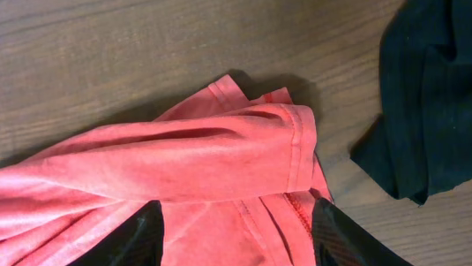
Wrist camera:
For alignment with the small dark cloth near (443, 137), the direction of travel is right.
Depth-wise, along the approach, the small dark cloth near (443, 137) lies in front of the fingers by 0.095 m.
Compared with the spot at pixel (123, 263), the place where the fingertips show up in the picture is higher.
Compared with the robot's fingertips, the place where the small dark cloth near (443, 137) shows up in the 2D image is higher.
